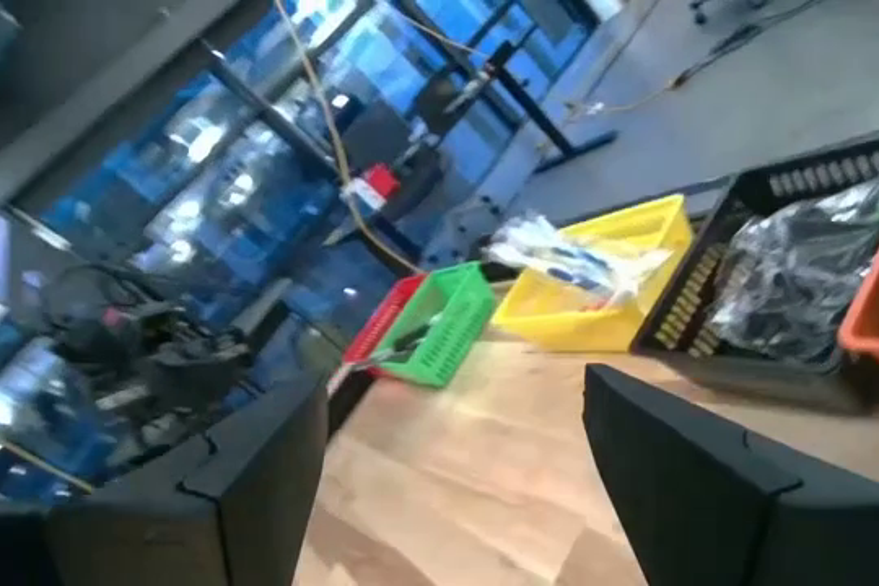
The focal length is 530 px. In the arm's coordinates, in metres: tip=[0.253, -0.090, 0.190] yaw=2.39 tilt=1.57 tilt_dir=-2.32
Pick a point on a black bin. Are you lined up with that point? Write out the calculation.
Black bin: at (835, 384)
Spot straight below the gripper: below the image
Gap right in the image ≈ 0.076 m
Gap up in the image ≈ 0.101 m
Image right, in the arm's axes = (cos(yaw), sin(yaw)) = (cos(2.39), sin(2.39)) = (-0.731, 0.683)
Image up, in the arm's axes = (-sin(yaw), cos(yaw)) = (-0.683, -0.731)
Move = gap right × image right + gap up × image up = 0.076 × (-0.731, 0.683) + 0.101 × (-0.683, -0.731) = (-0.125, -0.022) m
Goal = tip + move = (0.253, -0.090) + (-0.125, -0.022) = (0.128, -0.112) m
Distance to move = √((-0.125)² + (-0.022)²) = 0.127 m
Lined up (within 0.02 m)? 0.127 ≥ 0.02, so no
